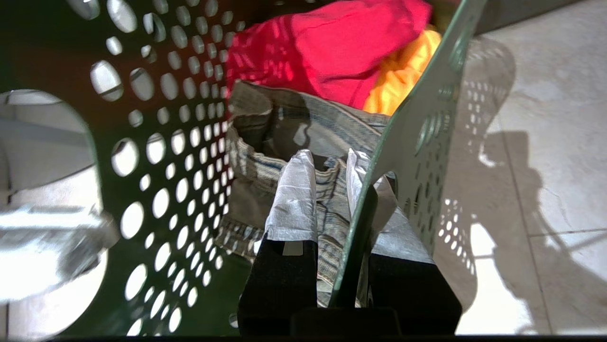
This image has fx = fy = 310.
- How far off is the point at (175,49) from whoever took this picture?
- Looks like 18.9 cm.
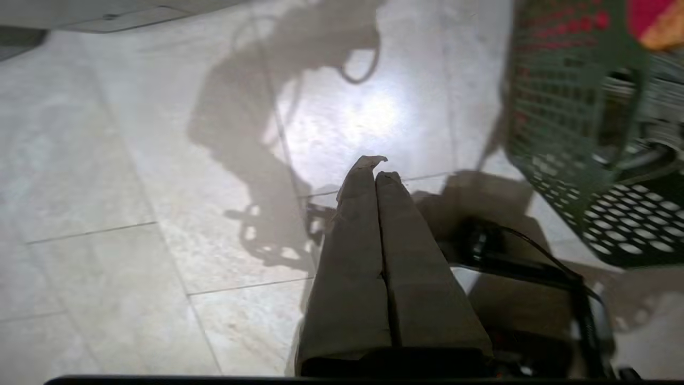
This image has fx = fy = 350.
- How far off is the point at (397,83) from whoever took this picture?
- Looks like 70.0 cm.
